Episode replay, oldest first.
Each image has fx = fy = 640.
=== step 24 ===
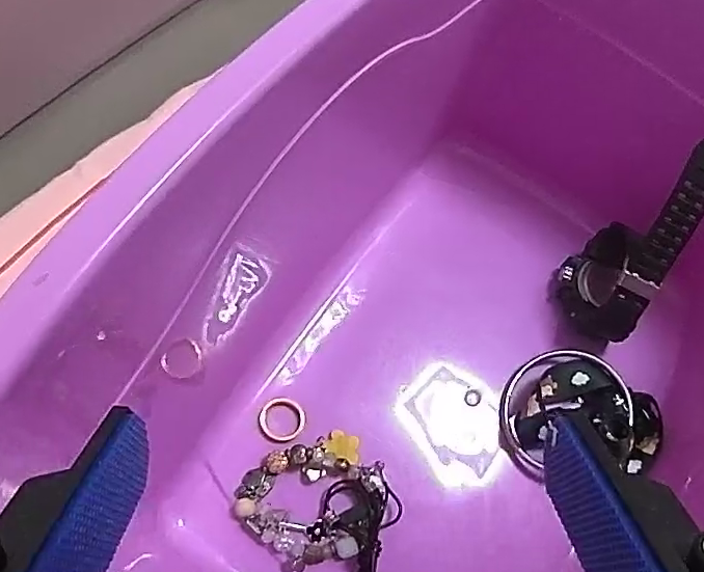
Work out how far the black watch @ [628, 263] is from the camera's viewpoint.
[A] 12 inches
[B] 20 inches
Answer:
[A]
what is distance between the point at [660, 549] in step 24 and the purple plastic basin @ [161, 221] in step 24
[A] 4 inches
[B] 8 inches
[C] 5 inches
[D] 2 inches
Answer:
[C]
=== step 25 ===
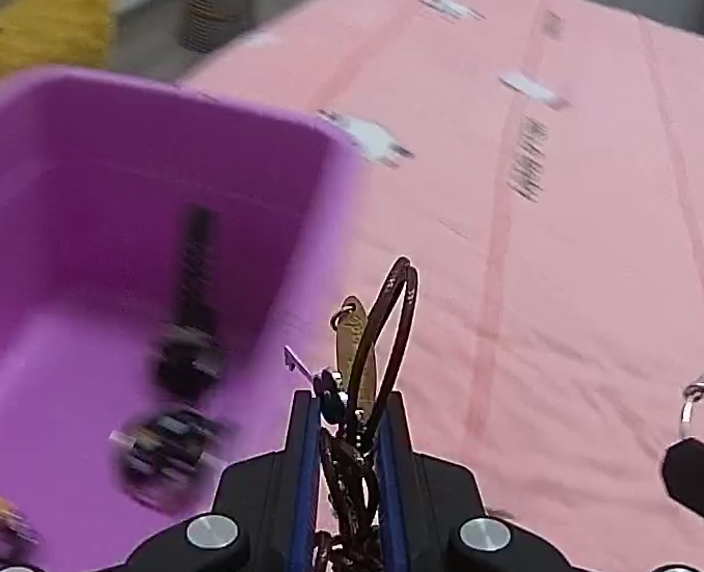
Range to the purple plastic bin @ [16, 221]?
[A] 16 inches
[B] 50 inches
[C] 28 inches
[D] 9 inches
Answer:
[A]
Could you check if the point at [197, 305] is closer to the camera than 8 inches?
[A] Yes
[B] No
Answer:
[B]
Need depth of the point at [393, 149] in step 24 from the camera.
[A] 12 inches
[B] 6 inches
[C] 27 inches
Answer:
[A]
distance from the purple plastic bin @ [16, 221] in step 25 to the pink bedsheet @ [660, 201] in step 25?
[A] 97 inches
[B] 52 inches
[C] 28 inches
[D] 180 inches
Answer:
[C]
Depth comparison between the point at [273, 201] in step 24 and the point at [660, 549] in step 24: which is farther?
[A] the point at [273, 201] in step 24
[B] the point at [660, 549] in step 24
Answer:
[A]
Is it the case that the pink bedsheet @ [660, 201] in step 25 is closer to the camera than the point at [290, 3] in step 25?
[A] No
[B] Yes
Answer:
[B]
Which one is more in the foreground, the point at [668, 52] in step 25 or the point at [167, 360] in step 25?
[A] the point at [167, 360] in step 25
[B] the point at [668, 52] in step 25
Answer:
[A]
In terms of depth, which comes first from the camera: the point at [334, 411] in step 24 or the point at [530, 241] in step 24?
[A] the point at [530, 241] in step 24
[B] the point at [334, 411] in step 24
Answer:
[B]
